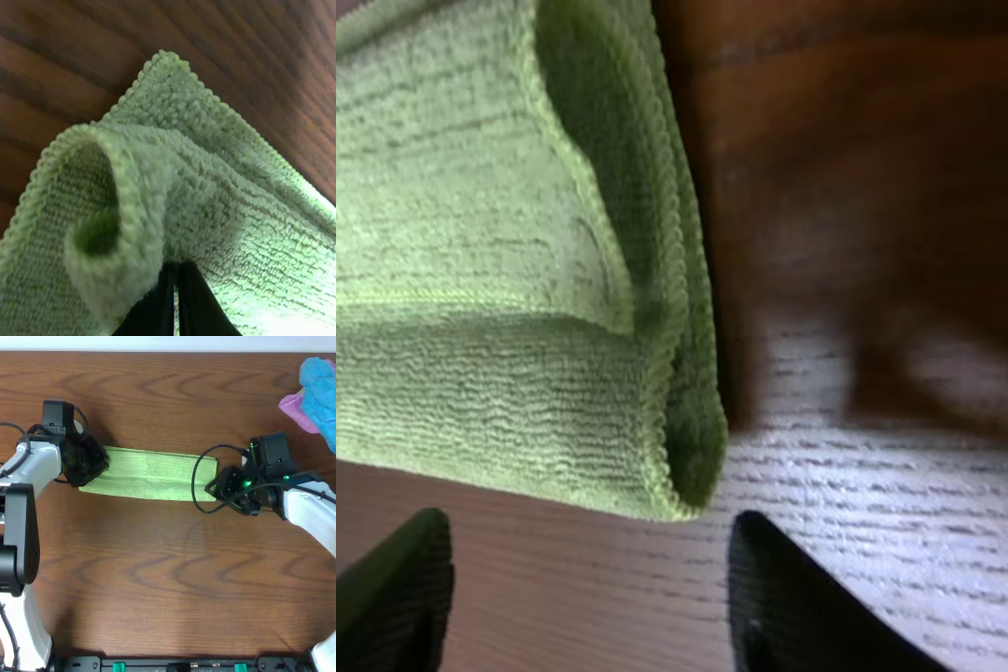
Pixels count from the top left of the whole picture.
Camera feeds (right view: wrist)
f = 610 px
<question>which of the spot at (654, 55) and the spot at (473, 479) does the camera see from farther away
A: the spot at (473, 479)
B: the spot at (654, 55)</question>
<answer>A: the spot at (473, 479)</answer>
<question>For my depth test, please say which of the spot at (590, 451) and the spot at (654, 534) is the farther object.
A: the spot at (654, 534)
B: the spot at (590, 451)</question>
<answer>A: the spot at (654, 534)</answer>
<question>Which one's nearer, the spot at (637, 251) or the cloth at (407, 243)?
A: the spot at (637, 251)
B: the cloth at (407, 243)</question>
<answer>A: the spot at (637, 251)</answer>
<question>Estimate how far from the lens the spot at (947, 516) is.
A: 11cm
B: 7cm</question>
<answer>A: 11cm</answer>
